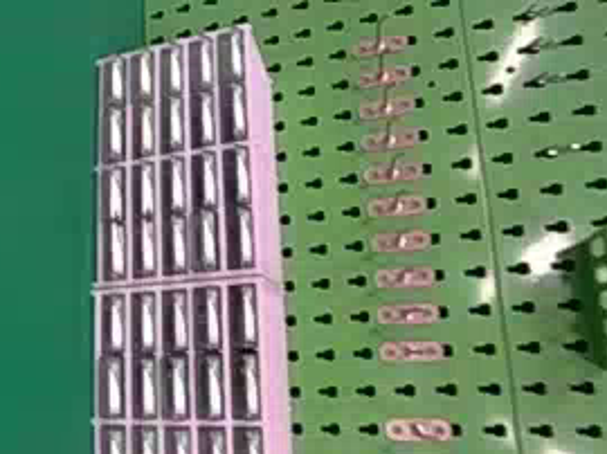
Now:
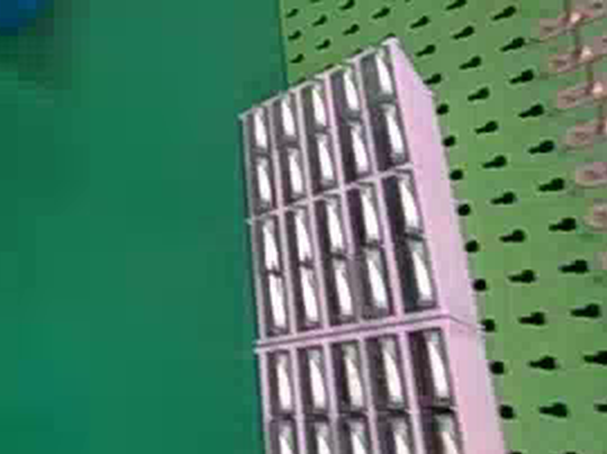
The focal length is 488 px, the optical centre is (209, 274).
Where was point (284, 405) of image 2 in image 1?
[115, 344]
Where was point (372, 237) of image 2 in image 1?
[208, 200]
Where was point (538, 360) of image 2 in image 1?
[321, 316]
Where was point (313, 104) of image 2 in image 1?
[170, 67]
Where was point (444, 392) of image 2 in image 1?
[251, 336]
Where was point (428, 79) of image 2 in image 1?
[269, 67]
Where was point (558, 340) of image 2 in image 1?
[336, 301]
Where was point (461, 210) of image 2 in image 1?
[281, 187]
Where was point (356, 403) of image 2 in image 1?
[179, 343]
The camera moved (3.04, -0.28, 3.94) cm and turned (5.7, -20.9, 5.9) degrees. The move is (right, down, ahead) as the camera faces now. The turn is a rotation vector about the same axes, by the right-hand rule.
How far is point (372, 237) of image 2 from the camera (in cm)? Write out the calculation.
In image 1: (208, 200)
Lens distortion: small
With the camera's turn undone = (208, 200) rotated by (-5.7, 20.9, -5.9) degrees = (387, 237)
Parallax in x = 387 - 372 = 15 px
Pixels from centre = 387 - 209 = 178 px
Depth = (focal length * move right - pixels from centre * move ahead) / parallax = (488 * 3.04 - 178 * 3.94) / 15 = (1483.52 - 701.32) / 15 = 782.2 / 15 = 52.1 cm
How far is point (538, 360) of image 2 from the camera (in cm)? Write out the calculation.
In image 1: (321, 316)
Lens distortion: small
With the camera's turn undone = (321, 316) rotated by (-5.7, 20.9, -5.9) degrees = (547, 353)
Parallax in x = 547 - 538 = 9 px, too small to triangulate
Depth: about 52.7 cm
